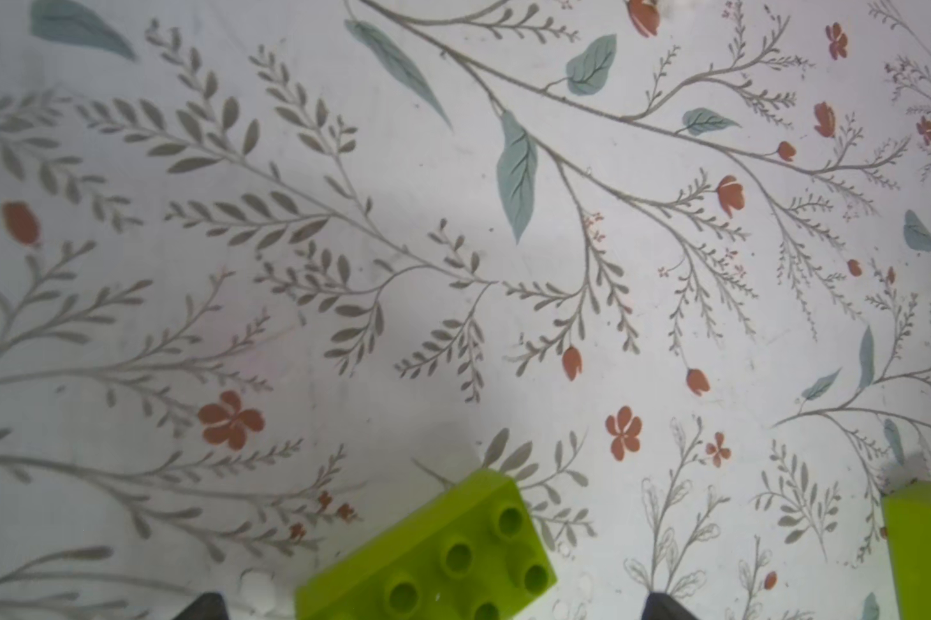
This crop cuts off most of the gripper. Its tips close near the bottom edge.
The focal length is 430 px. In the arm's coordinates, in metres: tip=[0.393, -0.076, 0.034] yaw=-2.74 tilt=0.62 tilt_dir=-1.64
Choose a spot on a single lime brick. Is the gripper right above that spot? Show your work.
Single lime brick: pixel (428, 603)
Where the gripper would land: (430, 598)
Error right in the picture ≈ 0.000 m
Error up in the picture ≈ -0.001 m
Picture right, in the arm's axes = (cos(yaw), sin(yaw)) = (cos(-2.74), sin(-2.74)) = (-0.920, -0.391)
Picture up, in the arm's axes = (-sin(yaw), cos(yaw)) = (0.391, -0.920)
Move = error right * picture right + error up * picture up = 0.000 * (-0.920, -0.391) + (-0.001) * (0.391, -0.920) = (0.000, 0.001) m
Target = tip + move = (0.393, -0.076) + (0.000, 0.001) = (0.393, -0.075) m
Length of the move = sqrt(0.000^2 + 0.001^2) = 0.001 m
Lined up (within 0.02 m)? 0.001 < 0.02, so yes
